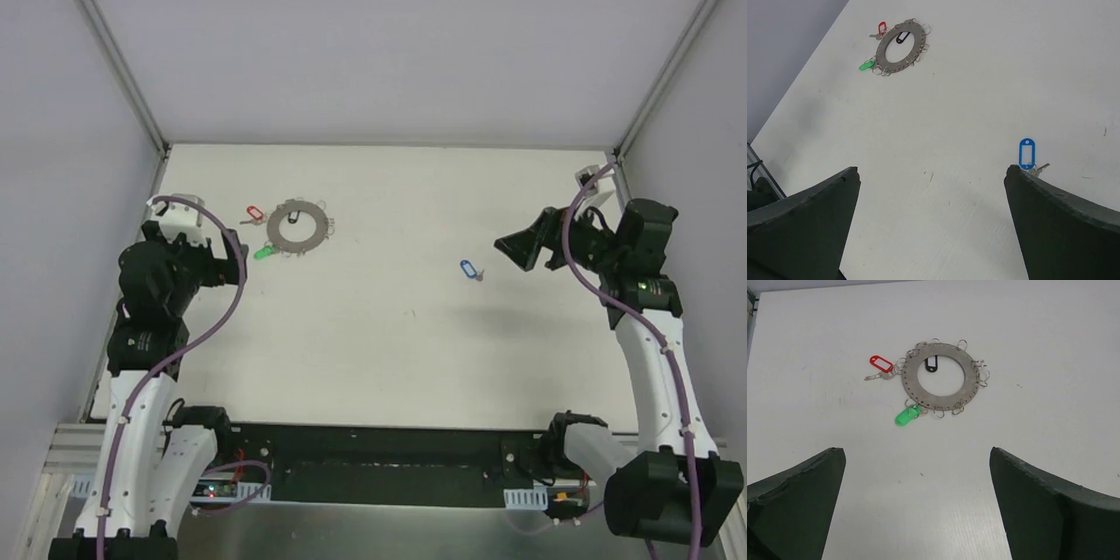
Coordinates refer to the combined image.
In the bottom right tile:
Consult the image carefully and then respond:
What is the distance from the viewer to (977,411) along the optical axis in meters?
0.434

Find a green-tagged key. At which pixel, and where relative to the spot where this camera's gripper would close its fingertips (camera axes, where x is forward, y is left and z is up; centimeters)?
[907,415], offset (27.5, 3.4, 2.6)

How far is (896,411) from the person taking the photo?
42.9 cm

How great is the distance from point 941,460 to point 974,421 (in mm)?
86

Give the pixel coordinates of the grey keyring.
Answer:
(940,377)

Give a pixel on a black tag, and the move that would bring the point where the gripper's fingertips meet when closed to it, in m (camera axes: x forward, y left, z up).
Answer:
[931, 364], offset (0.322, -0.007, 0.122)

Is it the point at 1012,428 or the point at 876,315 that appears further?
the point at 876,315

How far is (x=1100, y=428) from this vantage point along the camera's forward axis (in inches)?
16.93

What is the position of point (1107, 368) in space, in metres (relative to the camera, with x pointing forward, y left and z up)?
(0.482, -0.319, 0.095)

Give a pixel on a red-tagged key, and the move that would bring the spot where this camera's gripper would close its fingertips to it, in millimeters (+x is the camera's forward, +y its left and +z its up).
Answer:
[882, 366], offset (317, 86, 120)

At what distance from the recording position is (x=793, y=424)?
413mm

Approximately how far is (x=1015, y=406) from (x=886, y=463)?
9.28 inches

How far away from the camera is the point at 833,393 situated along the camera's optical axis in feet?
1.443

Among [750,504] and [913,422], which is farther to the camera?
[913,422]

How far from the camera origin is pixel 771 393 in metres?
0.436

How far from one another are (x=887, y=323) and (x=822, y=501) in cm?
46.3

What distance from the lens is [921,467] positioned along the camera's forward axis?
39.1 cm

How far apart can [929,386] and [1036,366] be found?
20.1cm

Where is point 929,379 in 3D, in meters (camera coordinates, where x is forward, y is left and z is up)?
(0.459, 0.009, 0.074)

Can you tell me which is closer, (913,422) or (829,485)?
(829,485)

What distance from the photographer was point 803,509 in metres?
0.095
